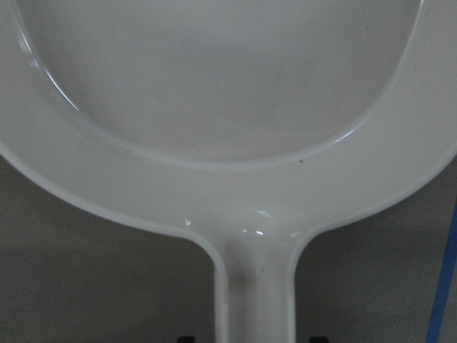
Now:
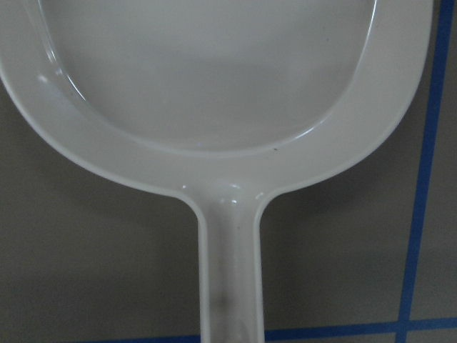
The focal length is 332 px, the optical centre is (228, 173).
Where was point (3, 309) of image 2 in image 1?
out of view
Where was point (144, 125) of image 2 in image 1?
[141, 125]
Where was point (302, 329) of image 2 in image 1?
out of view
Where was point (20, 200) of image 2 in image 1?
out of view
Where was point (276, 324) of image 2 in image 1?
out of view
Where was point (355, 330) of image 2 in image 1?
out of view
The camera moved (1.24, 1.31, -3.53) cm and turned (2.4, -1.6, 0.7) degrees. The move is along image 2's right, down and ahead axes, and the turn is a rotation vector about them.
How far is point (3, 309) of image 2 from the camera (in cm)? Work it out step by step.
Match in image 1: out of view, so can't triangulate
Depth ≈ 22.2 cm
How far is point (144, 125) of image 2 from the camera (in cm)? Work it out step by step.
Match in image 1: (141, 125)
Lens distortion: small
With the camera's turn undone = (141, 125) rotated by (-2.4, 1.6, -0.7) degrees = (151, 140)
Shift in y = 140 - 125 = 15 px
Pixels from centre = 140 - 173 = -33 px
Depth = (focal length · move down - pixels from centre · move ahead) / shift = (332 · 1.31 - (-33) · (-3.53)) / 15 = (434.92 - 116.49) / 15 = 318.43 / 15 = 21.2 cm
